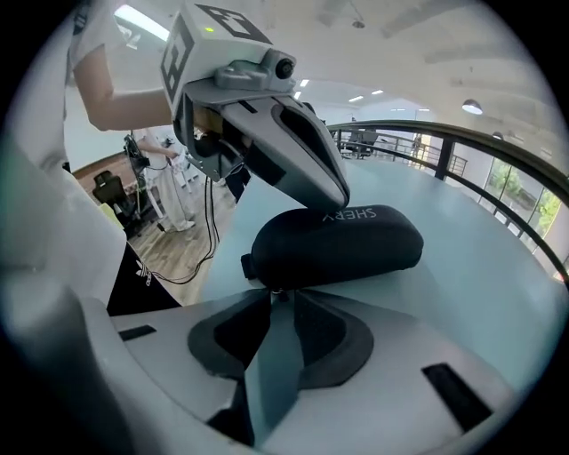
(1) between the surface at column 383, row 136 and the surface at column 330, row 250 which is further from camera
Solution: the surface at column 383, row 136
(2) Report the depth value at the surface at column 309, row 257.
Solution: 9.0 cm
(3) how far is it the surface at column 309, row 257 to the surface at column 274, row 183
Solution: 6.5 cm
